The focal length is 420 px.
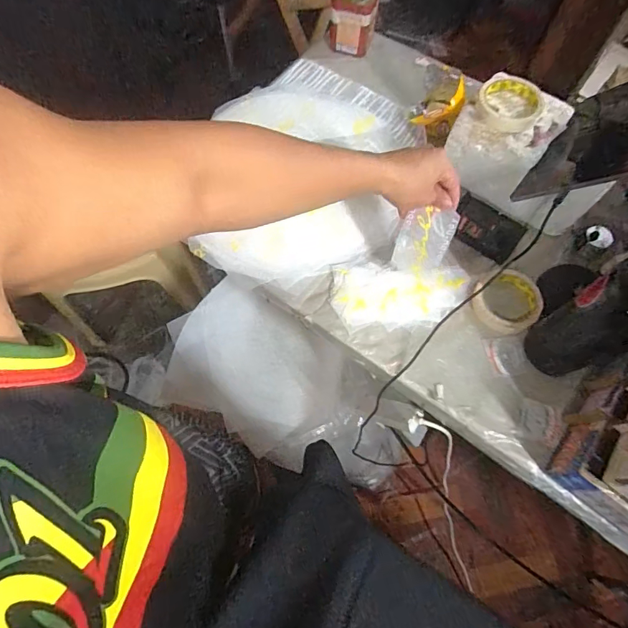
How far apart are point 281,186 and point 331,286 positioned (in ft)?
0.928

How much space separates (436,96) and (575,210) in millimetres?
298

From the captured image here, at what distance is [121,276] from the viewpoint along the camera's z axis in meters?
1.018

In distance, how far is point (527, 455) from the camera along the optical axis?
550 mm

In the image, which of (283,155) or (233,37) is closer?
(283,155)

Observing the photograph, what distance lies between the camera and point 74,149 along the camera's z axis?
0.675ft

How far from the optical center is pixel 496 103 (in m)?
0.651

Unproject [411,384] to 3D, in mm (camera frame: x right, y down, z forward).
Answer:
(136, 98, 590)

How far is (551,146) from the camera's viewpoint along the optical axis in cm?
63.5

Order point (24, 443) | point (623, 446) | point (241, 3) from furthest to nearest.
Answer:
point (241, 3) → point (623, 446) → point (24, 443)

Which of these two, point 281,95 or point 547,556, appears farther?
point 547,556

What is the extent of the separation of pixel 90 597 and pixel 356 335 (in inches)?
17.77

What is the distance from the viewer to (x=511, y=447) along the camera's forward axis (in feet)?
1.829

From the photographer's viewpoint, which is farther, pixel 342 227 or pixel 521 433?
pixel 342 227

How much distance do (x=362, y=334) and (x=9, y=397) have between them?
0.492 m

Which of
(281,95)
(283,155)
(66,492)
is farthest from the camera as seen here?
(281,95)

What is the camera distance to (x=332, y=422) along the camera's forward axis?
0.823m

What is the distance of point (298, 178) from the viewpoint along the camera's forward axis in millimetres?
382

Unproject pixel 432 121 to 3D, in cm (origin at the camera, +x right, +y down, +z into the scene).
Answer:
(19.2, -31.4, 69.0)

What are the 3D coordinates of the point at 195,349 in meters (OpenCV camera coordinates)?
(-0.251, 0.075, 0.901)

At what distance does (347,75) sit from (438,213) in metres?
0.482

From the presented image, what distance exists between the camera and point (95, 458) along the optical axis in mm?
199

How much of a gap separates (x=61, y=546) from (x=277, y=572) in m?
0.276
